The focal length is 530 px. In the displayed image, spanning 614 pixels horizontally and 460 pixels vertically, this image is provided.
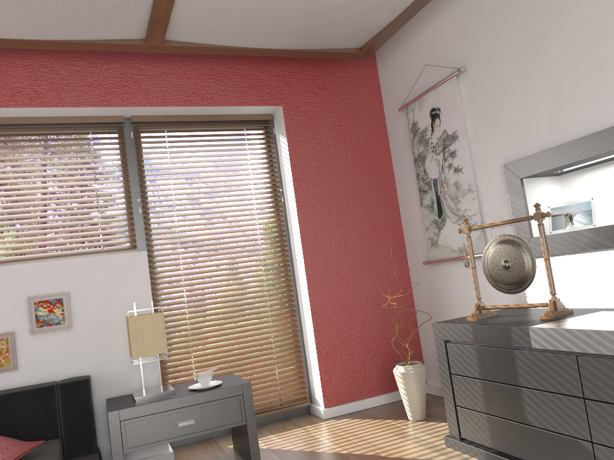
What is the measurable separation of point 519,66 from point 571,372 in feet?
5.16

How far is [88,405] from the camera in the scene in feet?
8.84

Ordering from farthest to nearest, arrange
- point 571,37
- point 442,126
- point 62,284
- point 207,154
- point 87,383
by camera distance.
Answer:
point 207,154
point 442,126
point 62,284
point 87,383
point 571,37

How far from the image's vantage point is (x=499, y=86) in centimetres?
285

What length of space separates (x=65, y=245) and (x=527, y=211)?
8.64ft

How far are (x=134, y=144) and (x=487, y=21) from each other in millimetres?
2243

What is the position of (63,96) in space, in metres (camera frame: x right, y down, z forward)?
(-1.43, -0.78, 3.12)

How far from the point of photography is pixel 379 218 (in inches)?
150

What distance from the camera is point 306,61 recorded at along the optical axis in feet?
12.3

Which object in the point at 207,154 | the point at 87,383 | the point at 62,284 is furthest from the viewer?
the point at 207,154

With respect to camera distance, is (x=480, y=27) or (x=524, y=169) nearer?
(x=524, y=169)

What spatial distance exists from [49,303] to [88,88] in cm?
129

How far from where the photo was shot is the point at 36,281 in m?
2.85

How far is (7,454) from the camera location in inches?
85.2

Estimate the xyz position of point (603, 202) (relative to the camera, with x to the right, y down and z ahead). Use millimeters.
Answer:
(1463, -135, 2623)

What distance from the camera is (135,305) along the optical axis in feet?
9.91

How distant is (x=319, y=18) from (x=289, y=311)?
1.88 meters

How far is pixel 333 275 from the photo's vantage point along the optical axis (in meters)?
3.61

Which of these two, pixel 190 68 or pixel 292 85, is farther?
pixel 292 85

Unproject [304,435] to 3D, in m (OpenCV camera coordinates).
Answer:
(-0.01, 1.21, 3.14)

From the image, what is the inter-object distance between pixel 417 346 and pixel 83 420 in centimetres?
220

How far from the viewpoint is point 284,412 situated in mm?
3564

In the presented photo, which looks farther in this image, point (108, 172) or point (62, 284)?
point (108, 172)
